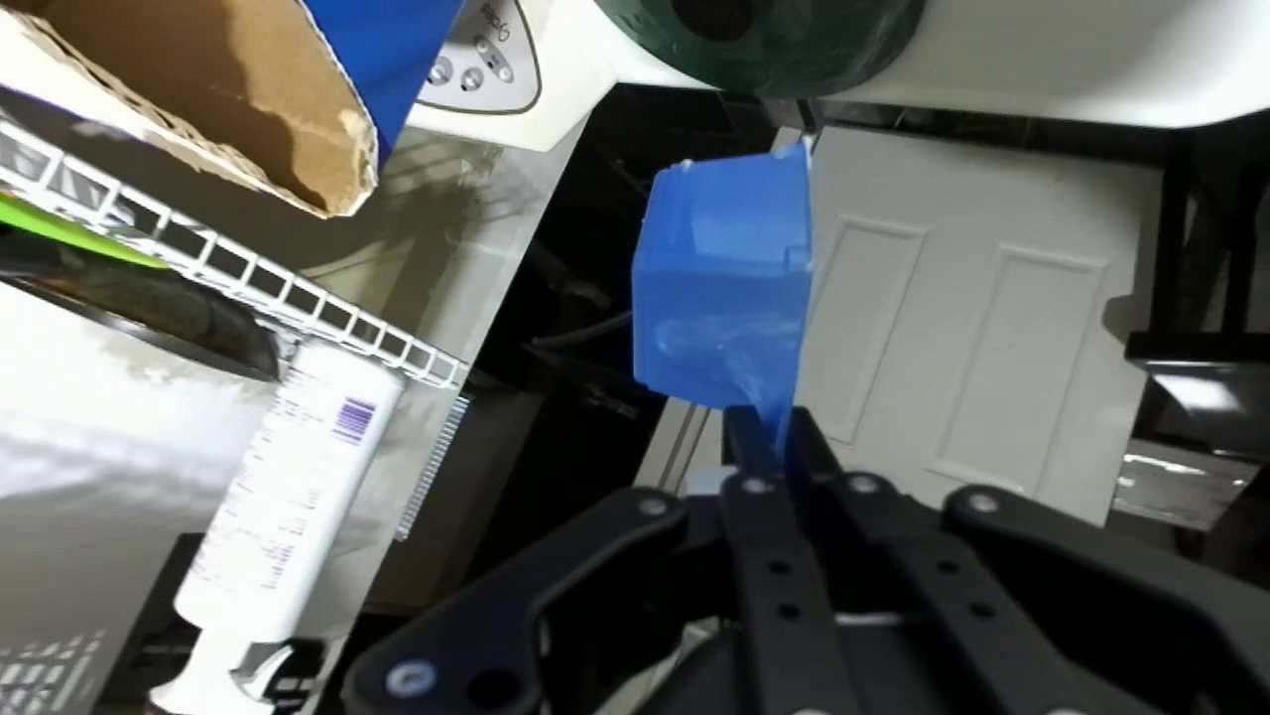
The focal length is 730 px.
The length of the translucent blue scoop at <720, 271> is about 63 mm.
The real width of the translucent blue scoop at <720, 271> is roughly 41 mm.
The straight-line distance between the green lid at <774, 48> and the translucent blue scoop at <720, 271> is 371 mm.
